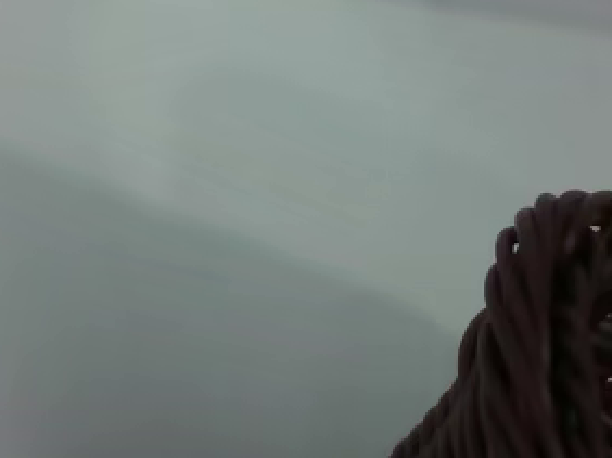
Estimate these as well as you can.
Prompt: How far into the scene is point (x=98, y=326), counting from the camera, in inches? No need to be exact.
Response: about 16 inches

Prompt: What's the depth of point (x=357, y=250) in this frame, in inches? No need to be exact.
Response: about 19 inches

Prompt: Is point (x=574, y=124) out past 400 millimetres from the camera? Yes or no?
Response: yes

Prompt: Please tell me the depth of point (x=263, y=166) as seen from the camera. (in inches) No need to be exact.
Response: about 19 inches

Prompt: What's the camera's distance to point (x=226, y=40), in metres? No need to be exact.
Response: about 0.51 metres

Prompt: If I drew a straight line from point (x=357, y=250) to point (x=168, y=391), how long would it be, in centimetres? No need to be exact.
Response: about 12 centimetres

